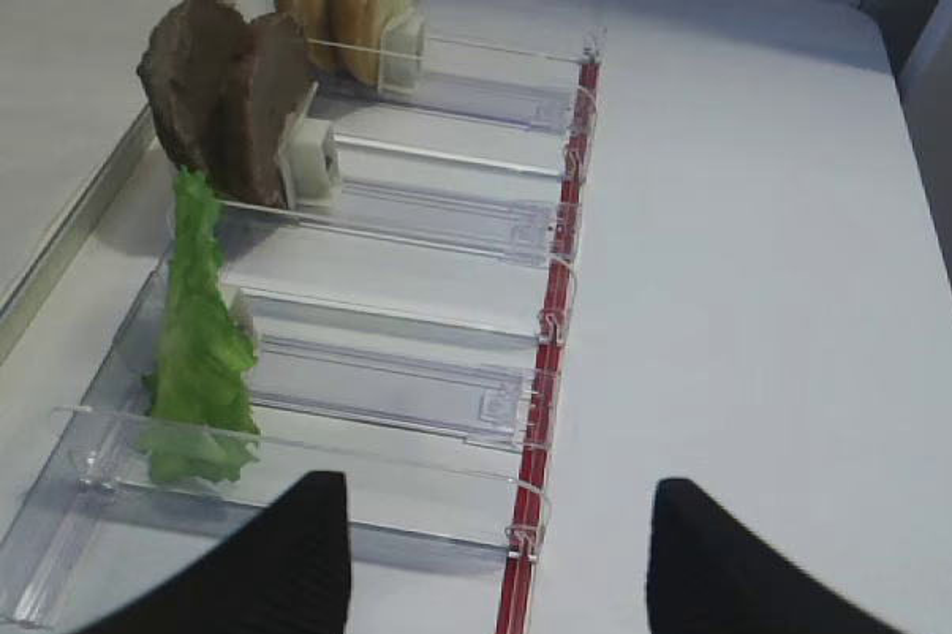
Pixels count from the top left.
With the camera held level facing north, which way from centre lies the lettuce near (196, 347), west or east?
West.
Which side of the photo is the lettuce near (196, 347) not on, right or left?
Right.
